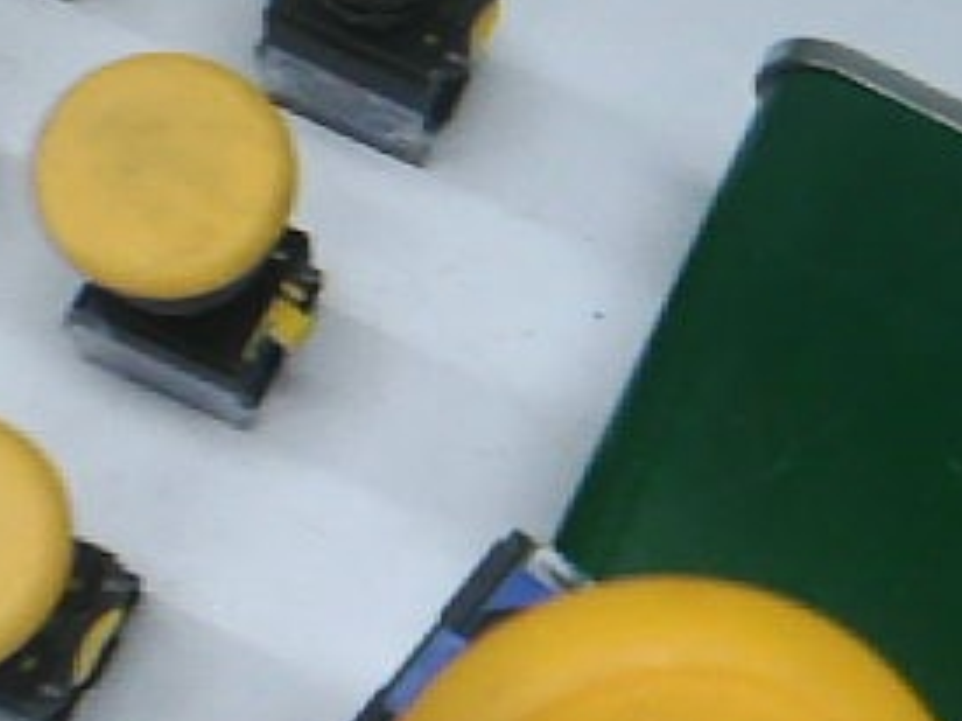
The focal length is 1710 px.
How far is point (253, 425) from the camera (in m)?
0.319
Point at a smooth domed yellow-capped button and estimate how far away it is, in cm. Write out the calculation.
Pixel: (166, 155)
Edge pixels: (76, 265), (254, 86)
Apparent span = √((254 - 76)² + (265 - 86)²) = 252 px
Real span ≈ 3.7 cm
Depth = focal length · real span / apparent span = 1710 · 3.7 / 252 = 25.1 cm
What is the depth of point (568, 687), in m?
0.104
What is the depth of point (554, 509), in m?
0.324
